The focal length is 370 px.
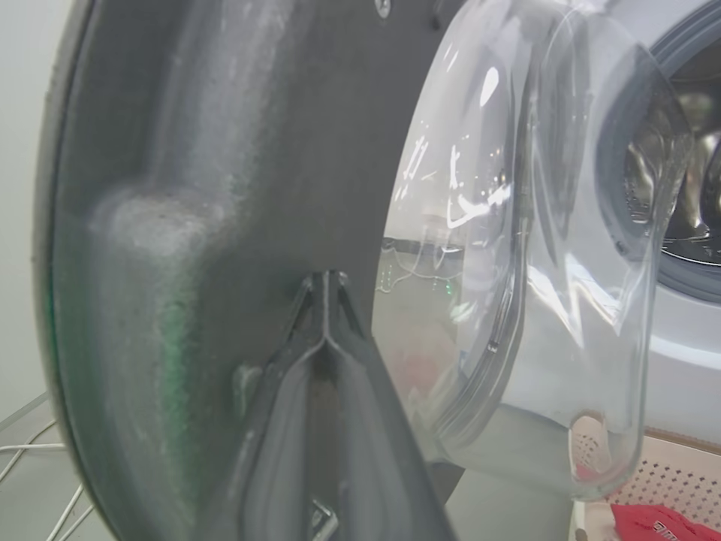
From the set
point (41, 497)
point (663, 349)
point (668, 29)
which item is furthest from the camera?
point (41, 497)

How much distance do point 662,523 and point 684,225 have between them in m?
0.383

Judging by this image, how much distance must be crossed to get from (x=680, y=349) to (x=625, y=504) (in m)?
0.217

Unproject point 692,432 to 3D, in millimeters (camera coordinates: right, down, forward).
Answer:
(457, 223, 523)

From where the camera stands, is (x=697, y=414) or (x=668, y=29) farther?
(x=697, y=414)

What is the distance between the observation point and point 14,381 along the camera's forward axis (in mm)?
744

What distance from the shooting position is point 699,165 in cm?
42.6

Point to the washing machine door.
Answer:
(216, 150)

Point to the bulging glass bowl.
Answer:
[532,264]

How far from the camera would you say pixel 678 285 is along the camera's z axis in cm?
46.7

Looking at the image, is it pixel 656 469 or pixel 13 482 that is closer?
pixel 656 469

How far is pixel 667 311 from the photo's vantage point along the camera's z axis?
1.589 ft

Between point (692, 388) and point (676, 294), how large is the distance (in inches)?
5.30

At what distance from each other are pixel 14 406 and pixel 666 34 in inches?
50.24

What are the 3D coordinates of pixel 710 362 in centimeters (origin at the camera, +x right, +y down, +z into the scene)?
(43.7, 11.5, 47.5)

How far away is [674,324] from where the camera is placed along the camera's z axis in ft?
1.595

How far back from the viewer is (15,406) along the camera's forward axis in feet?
2.491

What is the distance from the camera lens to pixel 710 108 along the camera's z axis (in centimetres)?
38.8

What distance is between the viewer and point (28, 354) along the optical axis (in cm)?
75.8
